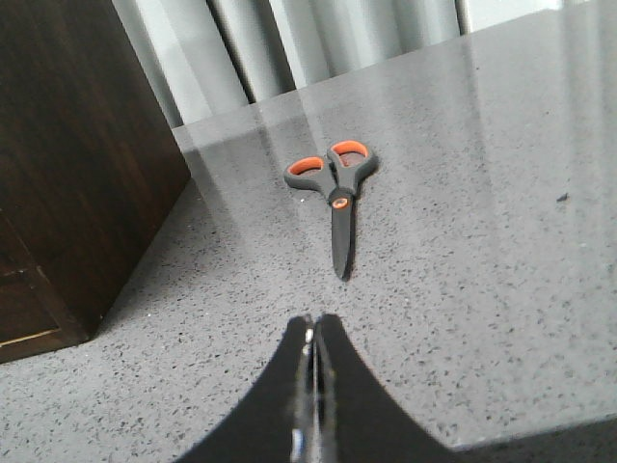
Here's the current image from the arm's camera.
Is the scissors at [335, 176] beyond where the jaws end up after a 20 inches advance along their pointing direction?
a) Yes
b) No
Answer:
b
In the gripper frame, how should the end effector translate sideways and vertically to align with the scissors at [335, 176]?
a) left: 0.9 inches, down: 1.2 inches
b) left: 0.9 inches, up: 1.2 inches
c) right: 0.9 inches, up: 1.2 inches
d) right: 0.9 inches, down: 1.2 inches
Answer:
d
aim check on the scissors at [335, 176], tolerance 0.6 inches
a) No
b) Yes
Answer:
a
